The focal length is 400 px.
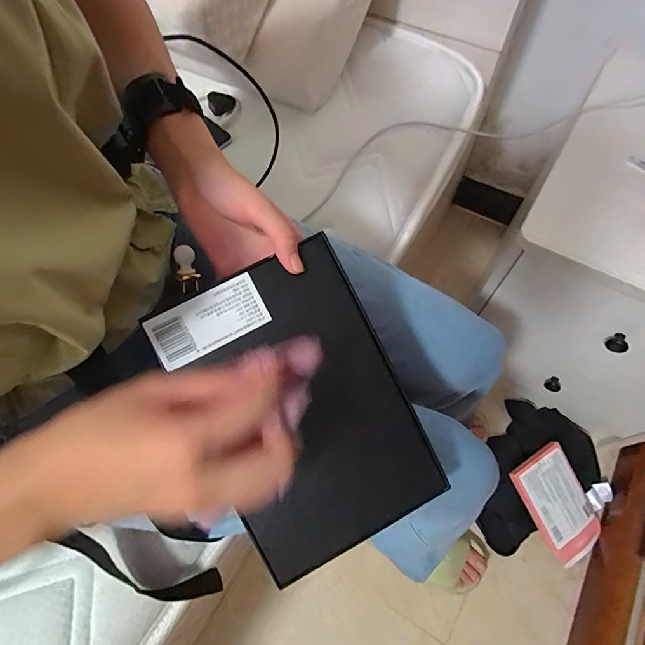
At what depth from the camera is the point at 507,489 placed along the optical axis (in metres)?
0.78

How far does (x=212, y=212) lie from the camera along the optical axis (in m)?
0.32

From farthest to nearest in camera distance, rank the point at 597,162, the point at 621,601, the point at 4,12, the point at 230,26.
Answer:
the point at 621,601, the point at 597,162, the point at 230,26, the point at 4,12

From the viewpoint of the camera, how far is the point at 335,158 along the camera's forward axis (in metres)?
0.60

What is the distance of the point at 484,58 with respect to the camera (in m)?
0.69

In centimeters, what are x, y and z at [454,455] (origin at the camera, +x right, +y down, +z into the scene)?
(12.1, 12.2, 37.2)

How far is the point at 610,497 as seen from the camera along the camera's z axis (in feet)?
2.60

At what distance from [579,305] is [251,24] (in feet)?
1.94

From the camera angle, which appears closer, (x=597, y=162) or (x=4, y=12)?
(x=4, y=12)

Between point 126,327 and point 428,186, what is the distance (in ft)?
1.44

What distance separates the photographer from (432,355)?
0.42 meters

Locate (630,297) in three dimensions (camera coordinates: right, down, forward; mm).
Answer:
(377, -31, 495)

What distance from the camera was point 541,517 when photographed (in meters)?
0.75

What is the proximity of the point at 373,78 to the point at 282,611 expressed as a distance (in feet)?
3.15

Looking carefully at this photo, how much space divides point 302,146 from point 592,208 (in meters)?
0.48

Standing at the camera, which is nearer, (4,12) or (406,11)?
(4,12)

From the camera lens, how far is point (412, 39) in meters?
0.70

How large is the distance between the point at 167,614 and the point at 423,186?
0.58 metres

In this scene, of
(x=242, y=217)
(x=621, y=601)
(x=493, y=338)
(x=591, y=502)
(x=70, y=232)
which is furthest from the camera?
(x=591, y=502)

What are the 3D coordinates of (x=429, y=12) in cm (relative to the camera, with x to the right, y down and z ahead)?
(18.2, -52.8, 68.7)

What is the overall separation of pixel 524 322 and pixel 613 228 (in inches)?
7.64

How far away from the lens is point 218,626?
2.452ft

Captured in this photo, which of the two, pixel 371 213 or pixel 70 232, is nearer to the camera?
pixel 70 232
